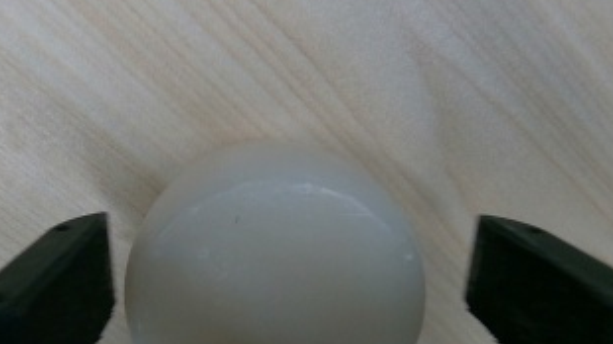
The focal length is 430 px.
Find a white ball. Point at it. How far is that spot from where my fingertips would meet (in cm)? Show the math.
Where the fingertips would meet: pixel (284, 240), depth ≈ 11.2 cm
White ball: pixel (275, 293), depth ≈ 8.0 cm
Forward = object depth − fingertip depth = 8.0 − 11.2 = -3.2 cm
Right of the fingertips ≈ -0.4 cm
Down from the fingertips ≈ 0.8 cm
Distance = √(forward² + right² + down²) = √((-3.2)² + (-0.4)² + 0.8²) = 3.3 cm
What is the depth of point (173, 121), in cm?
11.1
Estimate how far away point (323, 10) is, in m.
0.105
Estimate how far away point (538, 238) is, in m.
0.079
